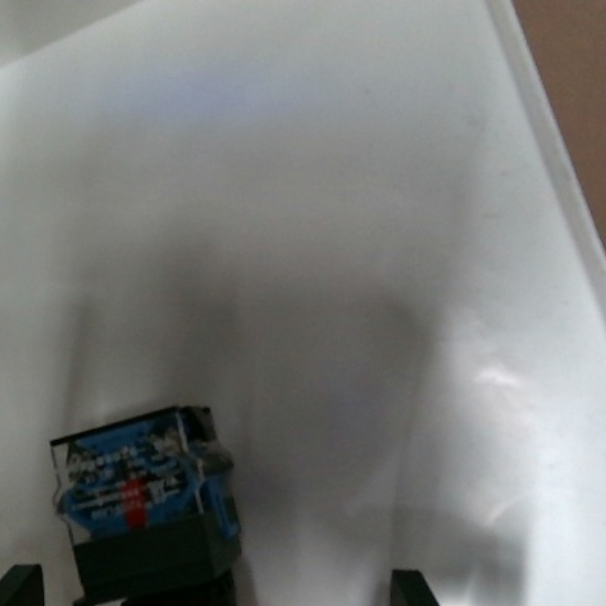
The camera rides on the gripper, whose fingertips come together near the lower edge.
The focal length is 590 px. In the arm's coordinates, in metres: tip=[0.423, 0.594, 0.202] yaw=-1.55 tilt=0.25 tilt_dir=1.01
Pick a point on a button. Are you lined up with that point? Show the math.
Button: at (154, 567)
Spot straight below the gripper: (222, 583)
Gap right in the image ≈ -0.006 m
Gap up in the image ≈ 0.015 m
Image right, in the arm's axes = (cos(yaw), sin(yaw)) = (cos(-1.55), sin(-1.55)) = (0.021, -1.000)
Image up, in the arm's axes = (-sin(yaw), cos(yaw)) = (1.000, 0.021)
Move = gap right × image right + gap up × image up = -0.006 × (0.021, -1.000) + 0.015 × (1.000, 0.021) = (0.015, 0.006) m
Goal = tip + move = (0.423, 0.594) + (0.015, 0.006) = (0.438, 0.600) m
Distance to move = √(0.015² + 0.006²) = 0.016 m
Lined up (within 0.02 m)? 0.016 < 0.02, so yes
